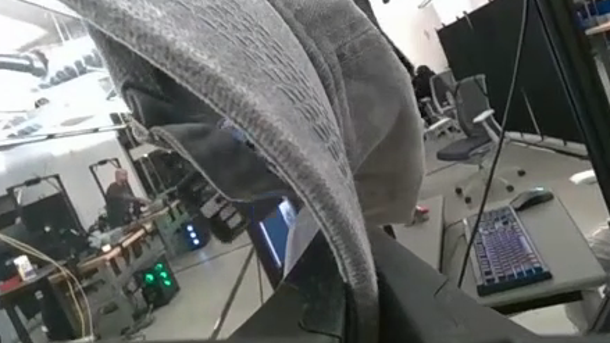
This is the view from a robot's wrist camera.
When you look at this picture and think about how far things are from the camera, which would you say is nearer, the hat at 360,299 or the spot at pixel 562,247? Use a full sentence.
Of the hat at 360,299 and the spot at pixel 562,247, the camera is closer to the hat at 360,299.
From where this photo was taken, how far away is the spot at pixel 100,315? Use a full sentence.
Measured from the camera, the spot at pixel 100,315 is 4228 millimeters away.
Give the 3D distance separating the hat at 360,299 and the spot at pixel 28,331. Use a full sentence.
The hat at 360,299 and the spot at pixel 28,331 are 4780 millimeters apart.
